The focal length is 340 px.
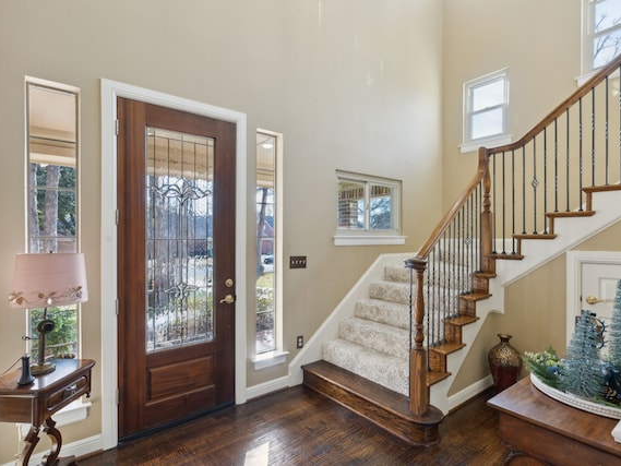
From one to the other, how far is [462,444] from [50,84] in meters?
3.66

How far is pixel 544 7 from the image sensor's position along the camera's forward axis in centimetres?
392

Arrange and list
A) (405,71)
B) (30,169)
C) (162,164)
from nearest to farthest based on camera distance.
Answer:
(30,169)
(162,164)
(405,71)

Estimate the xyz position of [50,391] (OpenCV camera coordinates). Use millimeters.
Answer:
(-1338, 815, 1726)

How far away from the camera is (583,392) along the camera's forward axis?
1.40 m

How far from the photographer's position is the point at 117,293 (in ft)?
7.67

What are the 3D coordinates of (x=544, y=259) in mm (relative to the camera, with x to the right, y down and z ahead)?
(1977, 222, 2864)

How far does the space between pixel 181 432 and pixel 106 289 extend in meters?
1.20

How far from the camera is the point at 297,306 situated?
10.7 feet

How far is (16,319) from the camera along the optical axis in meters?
2.01

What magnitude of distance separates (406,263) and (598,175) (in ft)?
8.99

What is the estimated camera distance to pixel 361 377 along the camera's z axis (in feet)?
9.88

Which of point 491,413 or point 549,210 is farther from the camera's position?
point 549,210

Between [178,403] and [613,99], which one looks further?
[613,99]

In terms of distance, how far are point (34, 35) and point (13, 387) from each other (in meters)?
2.03

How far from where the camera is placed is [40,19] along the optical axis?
2.08 m

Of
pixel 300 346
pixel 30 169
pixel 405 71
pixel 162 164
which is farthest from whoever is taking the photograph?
pixel 405 71

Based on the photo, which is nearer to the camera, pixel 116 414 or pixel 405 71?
pixel 116 414

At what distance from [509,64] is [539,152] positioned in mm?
1198

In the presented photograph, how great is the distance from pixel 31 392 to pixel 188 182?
1.62 meters

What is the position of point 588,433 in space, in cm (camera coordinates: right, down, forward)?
(101, 73, 123)

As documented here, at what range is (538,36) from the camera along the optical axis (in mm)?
3958

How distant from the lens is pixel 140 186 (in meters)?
2.44
